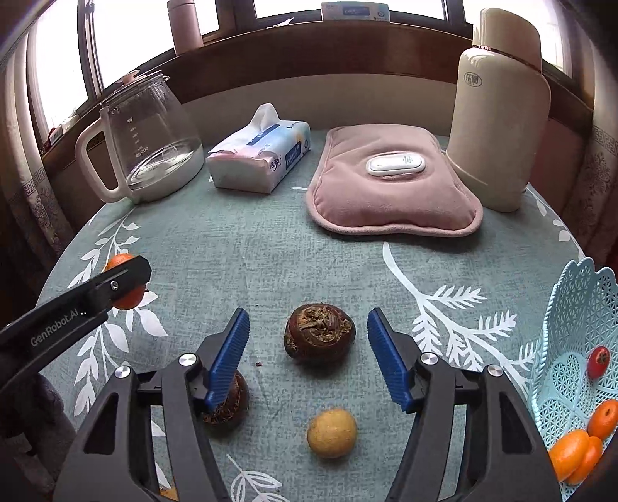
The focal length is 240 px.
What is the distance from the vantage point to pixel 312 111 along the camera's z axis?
1.327ft

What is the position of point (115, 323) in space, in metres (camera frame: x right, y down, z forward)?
(-0.179, 0.066, 0.163)

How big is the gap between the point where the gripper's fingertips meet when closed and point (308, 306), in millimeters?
15

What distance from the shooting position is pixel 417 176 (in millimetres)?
199

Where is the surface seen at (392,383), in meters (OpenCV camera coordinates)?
(0.033, 0.050, 0.077)

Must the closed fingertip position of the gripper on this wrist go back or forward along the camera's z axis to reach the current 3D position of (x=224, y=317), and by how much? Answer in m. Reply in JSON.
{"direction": "forward", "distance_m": 0.035}

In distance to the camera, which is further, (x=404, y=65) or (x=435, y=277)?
(x=404, y=65)

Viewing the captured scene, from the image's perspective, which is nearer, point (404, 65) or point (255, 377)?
point (255, 377)

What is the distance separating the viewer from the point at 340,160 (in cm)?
24.9

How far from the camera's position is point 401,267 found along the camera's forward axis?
173 mm

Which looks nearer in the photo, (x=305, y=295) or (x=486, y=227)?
(x=305, y=295)

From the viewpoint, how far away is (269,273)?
185 mm

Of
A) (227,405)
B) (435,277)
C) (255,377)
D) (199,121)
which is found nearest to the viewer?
(227,405)

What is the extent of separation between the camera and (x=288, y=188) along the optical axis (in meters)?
0.270

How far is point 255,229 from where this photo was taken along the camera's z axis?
0.219 metres

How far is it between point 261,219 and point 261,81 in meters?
0.329

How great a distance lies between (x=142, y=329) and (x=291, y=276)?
137mm

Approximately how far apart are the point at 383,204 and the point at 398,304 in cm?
8.6

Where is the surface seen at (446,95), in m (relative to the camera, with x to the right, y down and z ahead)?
(0.284, -0.320, 0.339)

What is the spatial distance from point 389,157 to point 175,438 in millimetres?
263

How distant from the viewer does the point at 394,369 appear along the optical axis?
7.8 centimetres

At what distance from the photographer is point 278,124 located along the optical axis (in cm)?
29.4

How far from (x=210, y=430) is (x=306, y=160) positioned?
0.321 meters

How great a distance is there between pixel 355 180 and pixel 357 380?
17.1 cm

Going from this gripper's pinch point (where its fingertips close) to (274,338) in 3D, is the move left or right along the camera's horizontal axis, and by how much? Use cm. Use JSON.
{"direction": "left", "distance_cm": 2.3}

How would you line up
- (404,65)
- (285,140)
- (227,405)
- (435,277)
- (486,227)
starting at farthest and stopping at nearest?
1. (404,65)
2. (285,140)
3. (486,227)
4. (435,277)
5. (227,405)

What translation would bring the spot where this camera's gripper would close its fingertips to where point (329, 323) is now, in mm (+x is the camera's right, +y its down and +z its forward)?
(12, 3, 3)
